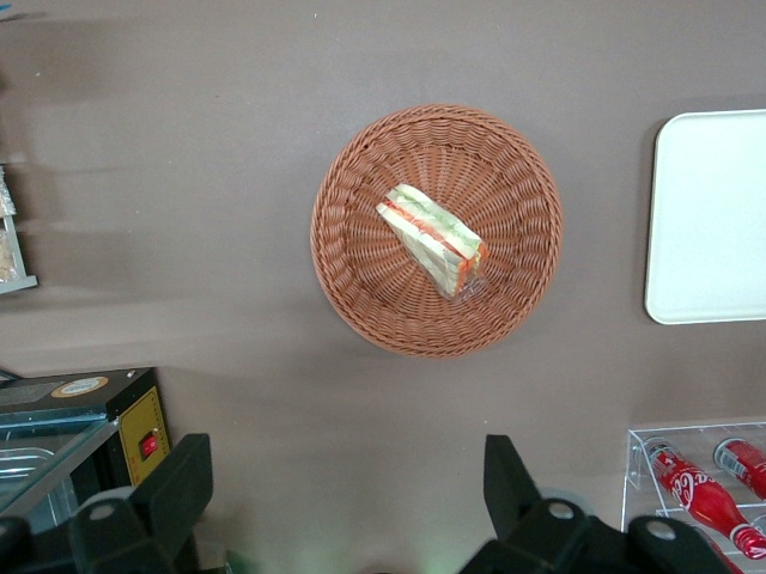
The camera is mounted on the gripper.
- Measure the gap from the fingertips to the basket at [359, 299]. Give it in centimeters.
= 41.7
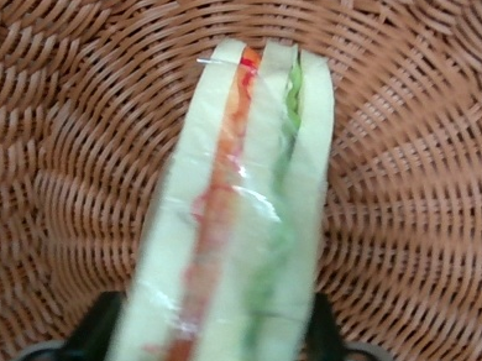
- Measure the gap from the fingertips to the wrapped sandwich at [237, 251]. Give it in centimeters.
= 4.6
